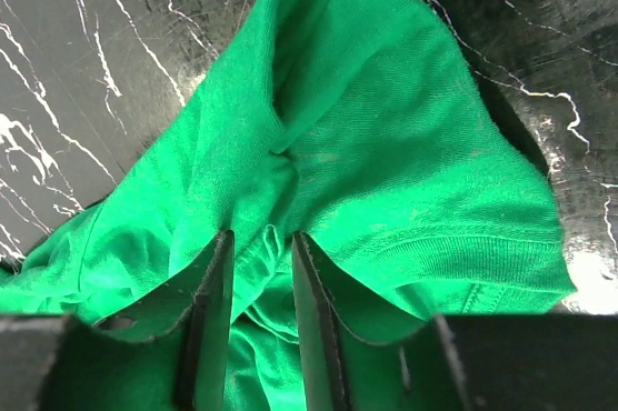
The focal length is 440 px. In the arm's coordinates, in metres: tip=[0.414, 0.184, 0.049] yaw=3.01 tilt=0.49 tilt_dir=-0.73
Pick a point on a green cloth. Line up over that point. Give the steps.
Green cloth: pixel (340, 126)
Where the gripper would land: (272, 226)
Error right in the image ≈ 0.016 m
Error up in the image ≈ 0.033 m
Image right, in the arm's axes = (cos(yaw), sin(yaw)) = (cos(3.01), sin(3.01)) = (-0.991, 0.131)
Image up, in the arm's axes = (-sin(yaw), cos(yaw)) = (-0.131, -0.991)
Move = error right * image right + error up * image up = 0.016 * (-0.991, 0.131) + 0.033 * (-0.131, -0.991) = (-0.020, -0.031) m
Target = tip + move = (0.414, 0.184) + (-0.020, -0.031) = (0.394, 0.153) m
Length of the move = sqrt((-0.020)^2 + (-0.031)^2) = 0.037 m
Already lined up (within 0.02 m)? 0.037 >= 0.02, so no
